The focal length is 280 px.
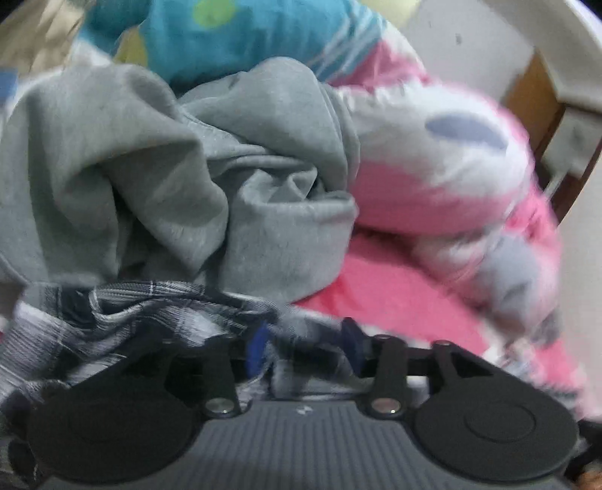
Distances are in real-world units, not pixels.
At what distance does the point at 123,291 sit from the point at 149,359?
0.205 feet

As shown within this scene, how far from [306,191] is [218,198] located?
0.270ft

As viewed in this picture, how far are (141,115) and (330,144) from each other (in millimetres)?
157

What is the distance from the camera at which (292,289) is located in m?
0.22

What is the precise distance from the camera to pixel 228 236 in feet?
0.63

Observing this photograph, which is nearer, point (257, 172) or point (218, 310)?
point (218, 310)

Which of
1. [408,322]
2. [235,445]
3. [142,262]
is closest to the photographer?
[235,445]

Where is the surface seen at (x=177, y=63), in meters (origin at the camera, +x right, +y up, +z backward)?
(-0.142, 0.220, -0.237)

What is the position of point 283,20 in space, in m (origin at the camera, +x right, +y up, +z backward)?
(-0.025, 0.299, -0.258)

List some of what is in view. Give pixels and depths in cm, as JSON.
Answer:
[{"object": "grey sweatshirt", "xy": [181, 173], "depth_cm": 12.2}]

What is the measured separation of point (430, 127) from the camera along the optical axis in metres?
0.24

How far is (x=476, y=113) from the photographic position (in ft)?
1.01

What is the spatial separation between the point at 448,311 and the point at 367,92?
0.30m

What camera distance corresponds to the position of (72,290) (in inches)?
4.15

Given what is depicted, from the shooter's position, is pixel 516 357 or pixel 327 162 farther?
pixel 516 357

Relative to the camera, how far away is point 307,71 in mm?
218

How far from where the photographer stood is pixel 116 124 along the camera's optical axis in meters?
0.08

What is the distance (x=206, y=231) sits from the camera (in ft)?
0.55
